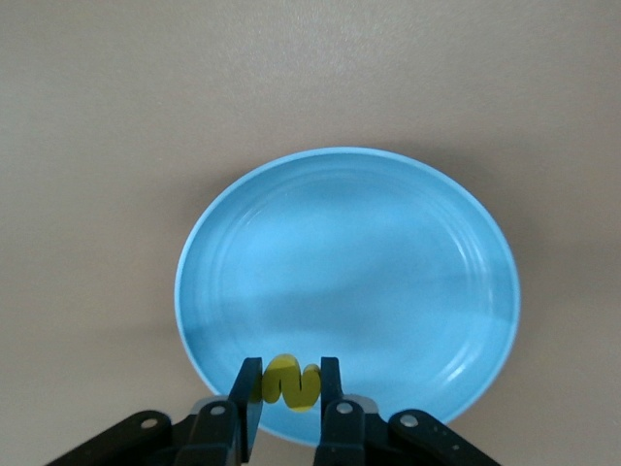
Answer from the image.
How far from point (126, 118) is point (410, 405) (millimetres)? 248 mm
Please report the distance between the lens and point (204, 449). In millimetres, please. 92 mm
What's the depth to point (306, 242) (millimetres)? 223 mm
